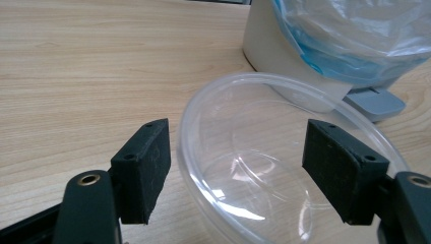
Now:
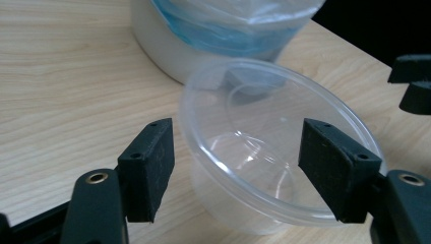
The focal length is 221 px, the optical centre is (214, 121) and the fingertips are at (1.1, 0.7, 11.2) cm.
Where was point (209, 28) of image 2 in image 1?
[345, 60]
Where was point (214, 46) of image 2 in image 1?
[344, 74]
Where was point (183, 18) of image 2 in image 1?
[321, 50]
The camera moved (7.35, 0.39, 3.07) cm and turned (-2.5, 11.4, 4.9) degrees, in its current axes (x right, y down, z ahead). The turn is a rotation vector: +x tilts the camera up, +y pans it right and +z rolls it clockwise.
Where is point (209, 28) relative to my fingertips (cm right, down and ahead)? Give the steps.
Match in image 1: (345, 60)
Lens distortion: small
Without the rotation = (345, 60) rotated by (2.5, -11.4, -4.9) degrees = (287, 47)
Shift in x = 287 − 209 = 78 px
Pixels from centre = 287 − 214 = 73 px
Depth = (focal length × move right − pixels from centre × move ahead) / shift = (221 × 7.35 − 73 × 3.07) / 78 = (1624.35 − 224.11) / 78 = 1400.24 / 78 = 18.0 cm
Right of the camera = (x − centre x) × depth / focal length = (209 − 214) × 18.0 / 221 = -0.4 cm
Down from the camera = (y − centre y) × depth / focal length = (28 − 121) × 18.0 / 221 = -7.6 cm
From the fingertips = (right, down, depth) − fingertips = (-0.4, -7.6, 18.0) − (1.1, 0.7, 11.2) = (-1.5, -8.3, 6.8) cm
Between the fingers? no
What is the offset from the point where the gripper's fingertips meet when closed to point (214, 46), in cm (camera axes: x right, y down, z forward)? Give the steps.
Match in image 1: (344, 74)
Lens distortion: small
Without the rotation = (344, 74) rotated by (2.5, -11.4, -4.9) degrees = (287, 60)
Shift in x = 287 − 214 = 73 px
Pixels from centre = 287 − 214 = 73 px
Depth = (focal length × move right − pixels from centre × move ahead) / shift = (221 × 7.35 − 73 × 3.07) / 73 = (1624.35 − 224.11) / 73 = 1400.24 / 73 = 19.2 cm
Right of the camera = (x − centre x) × depth / focal length = (214 − 214) × 19.2 / 221 = 0.0 cm
Down from the camera = (y − centre y) × depth / focal length = (46 − 121) × 19.2 / 221 = -6.5 cm
From the fingertips = (right, down, depth) − fingertips = (0.0, -6.5, 19.2) − (1.1, 0.7, 11.2) = (-1.1, -7.2, 8.0) cm
Between the fingers? no
